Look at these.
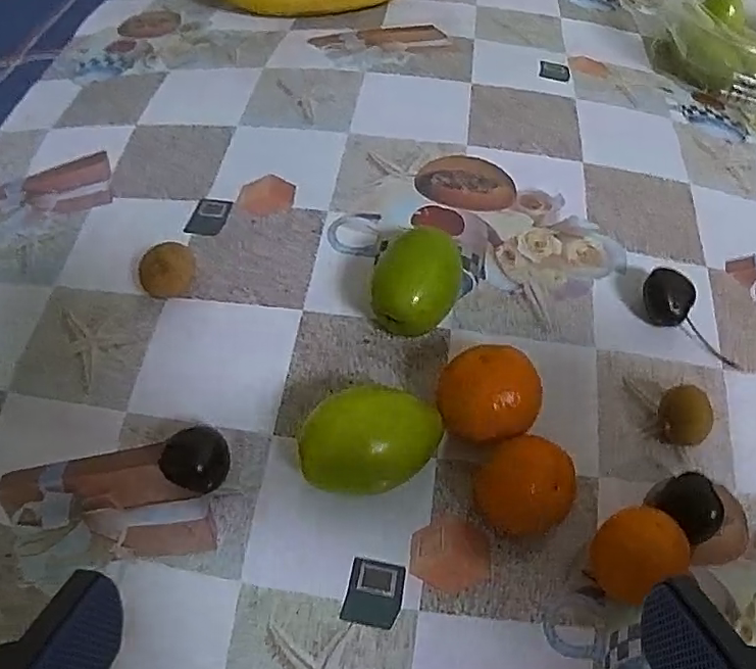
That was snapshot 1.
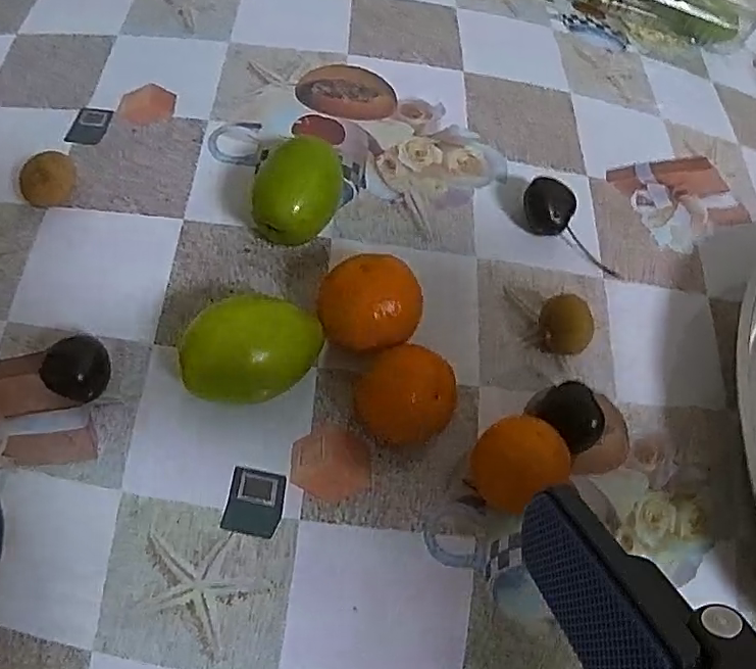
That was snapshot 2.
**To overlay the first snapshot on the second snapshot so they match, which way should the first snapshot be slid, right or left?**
left

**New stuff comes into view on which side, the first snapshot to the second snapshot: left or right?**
right

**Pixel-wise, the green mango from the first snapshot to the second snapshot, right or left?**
left

